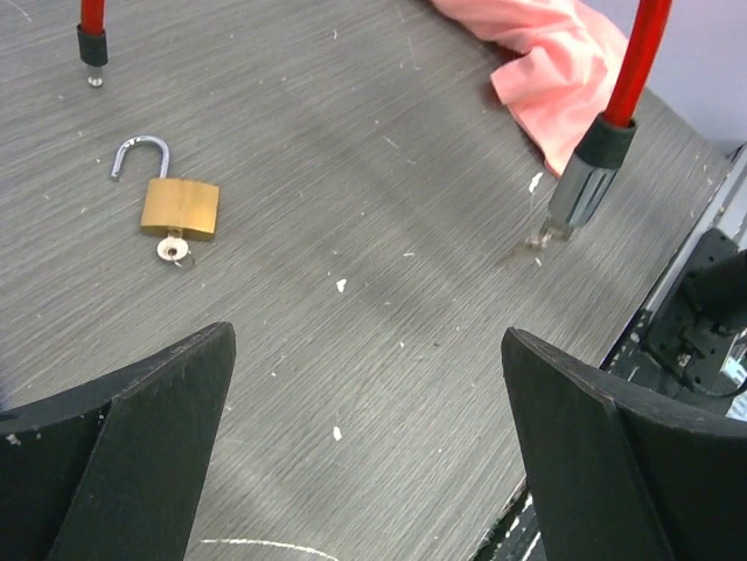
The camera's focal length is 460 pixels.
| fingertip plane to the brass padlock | 15.4 cm |
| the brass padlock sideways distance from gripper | 13.1 cm left |
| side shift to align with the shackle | 16.8 cm left |
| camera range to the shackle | 33.9 cm |
